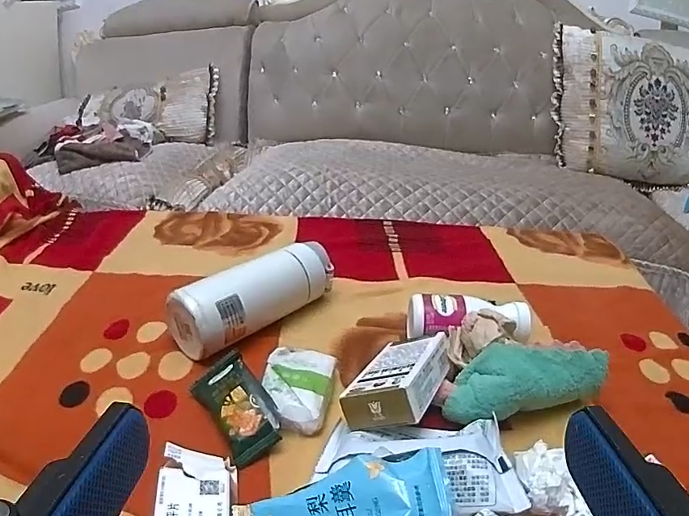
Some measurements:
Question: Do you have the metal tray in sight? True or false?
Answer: false

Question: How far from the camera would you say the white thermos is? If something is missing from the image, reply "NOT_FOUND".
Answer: 42.4 cm

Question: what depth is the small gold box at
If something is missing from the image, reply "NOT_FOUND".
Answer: 31.6 cm

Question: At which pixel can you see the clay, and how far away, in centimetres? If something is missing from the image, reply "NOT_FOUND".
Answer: NOT_FOUND

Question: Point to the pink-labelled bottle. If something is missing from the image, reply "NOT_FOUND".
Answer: (464, 305)

